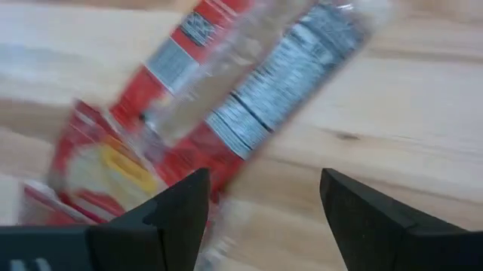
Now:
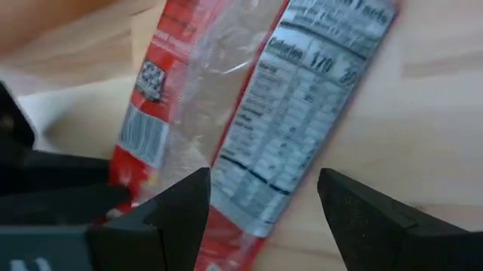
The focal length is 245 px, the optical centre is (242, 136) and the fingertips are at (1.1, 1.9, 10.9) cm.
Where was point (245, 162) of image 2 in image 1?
[248, 103]
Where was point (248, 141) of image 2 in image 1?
[255, 90]
